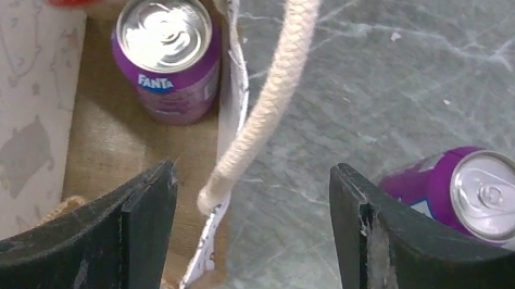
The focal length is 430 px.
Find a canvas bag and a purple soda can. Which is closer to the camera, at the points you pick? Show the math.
Canvas bag: pixel (37, 124), depth ≈ 29.1 cm
Purple soda can: pixel (165, 39), depth ≈ 24.7 cm
Comparison: 24.7 < 29.1
Answer: purple soda can
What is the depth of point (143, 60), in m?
0.244
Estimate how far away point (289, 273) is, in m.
0.334
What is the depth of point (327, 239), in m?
0.344
